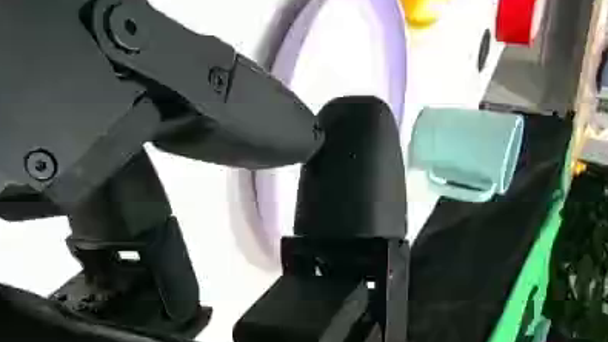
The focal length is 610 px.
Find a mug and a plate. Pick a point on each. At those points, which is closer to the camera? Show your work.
Mug: at (465, 151), depth ~ 57.4 cm
Plate: at (350, 43), depth ~ 39.9 cm
Depths: 39.9 < 57.4
Closer: plate
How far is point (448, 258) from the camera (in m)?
1.04
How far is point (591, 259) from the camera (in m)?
3.92
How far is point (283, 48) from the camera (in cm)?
30.2
